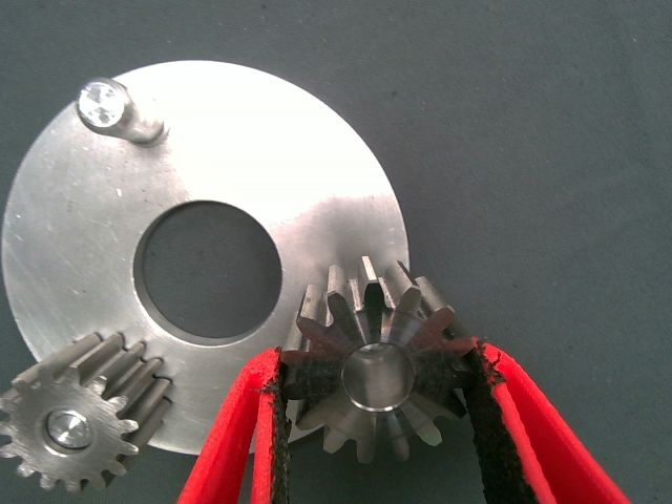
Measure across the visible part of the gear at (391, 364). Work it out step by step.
Actual size ≈ 4.0 cm
Edge pixels: (286, 342), (471, 381)
Size in pixels = sqrt((471 - 286)^2 + (381 - 342)^2) = 189 px
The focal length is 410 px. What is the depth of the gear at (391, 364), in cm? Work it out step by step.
Depth = focal length * actual size / size in pixels = 410 * 4.0 / 189 = 8.7 cm
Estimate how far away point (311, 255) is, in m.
0.141
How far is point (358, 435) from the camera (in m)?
0.087
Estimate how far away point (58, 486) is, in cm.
15.7
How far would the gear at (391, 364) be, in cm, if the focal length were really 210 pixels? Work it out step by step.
Depth = focal length * actual size / size in pixels = 210 * 4.0 / 189 = 4.4 cm
